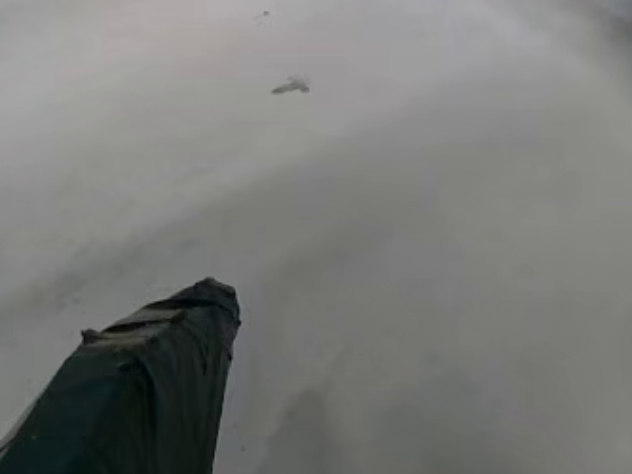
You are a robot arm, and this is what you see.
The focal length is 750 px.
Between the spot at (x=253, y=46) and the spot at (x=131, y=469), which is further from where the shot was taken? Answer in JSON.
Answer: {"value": "spot at (x=253, y=46)"}
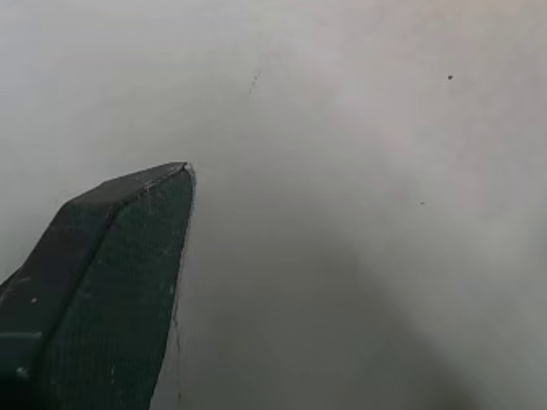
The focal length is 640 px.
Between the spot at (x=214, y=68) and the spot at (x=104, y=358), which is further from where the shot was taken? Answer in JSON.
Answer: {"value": "spot at (x=214, y=68)"}
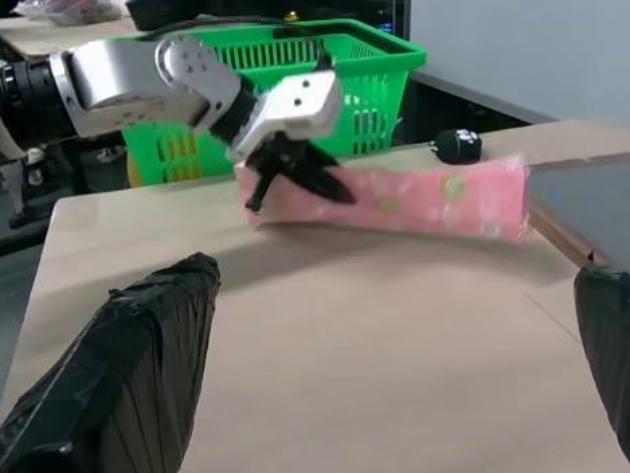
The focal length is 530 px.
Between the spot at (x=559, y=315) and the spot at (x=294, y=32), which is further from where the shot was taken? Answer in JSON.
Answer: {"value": "spot at (x=294, y=32)"}
